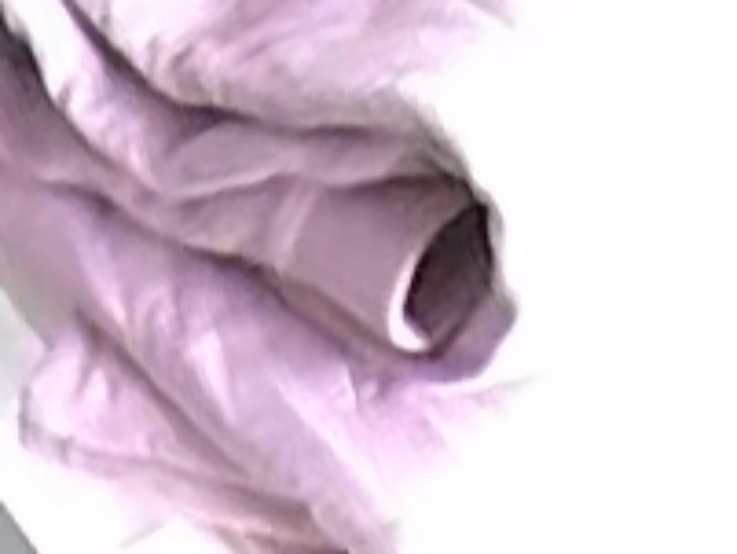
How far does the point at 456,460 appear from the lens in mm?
576

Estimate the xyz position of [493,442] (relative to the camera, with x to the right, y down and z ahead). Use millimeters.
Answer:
(32, 43, 579)

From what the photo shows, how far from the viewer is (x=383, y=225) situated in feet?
1.867

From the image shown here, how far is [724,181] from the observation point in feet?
1.987

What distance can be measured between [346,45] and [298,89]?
19 millimetres

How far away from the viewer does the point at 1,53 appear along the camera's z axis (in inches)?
26.81

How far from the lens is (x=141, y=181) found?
61.5cm

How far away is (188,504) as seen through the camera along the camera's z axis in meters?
0.652

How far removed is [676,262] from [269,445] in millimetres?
121

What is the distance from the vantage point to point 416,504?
0.576m

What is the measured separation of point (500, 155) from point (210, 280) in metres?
0.112

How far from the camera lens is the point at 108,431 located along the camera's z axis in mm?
647

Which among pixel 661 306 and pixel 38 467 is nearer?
pixel 661 306

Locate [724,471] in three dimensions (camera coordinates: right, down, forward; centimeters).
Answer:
(9.8, 5.4, 61.5)

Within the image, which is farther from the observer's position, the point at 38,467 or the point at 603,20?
the point at 38,467

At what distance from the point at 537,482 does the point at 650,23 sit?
0.126 meters

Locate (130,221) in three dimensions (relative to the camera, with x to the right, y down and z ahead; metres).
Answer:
(-0.070, -0.016, 0.639)

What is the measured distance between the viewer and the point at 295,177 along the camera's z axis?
1.887ft

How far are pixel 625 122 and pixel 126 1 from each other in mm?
142

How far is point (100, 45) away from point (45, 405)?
111 millimetres
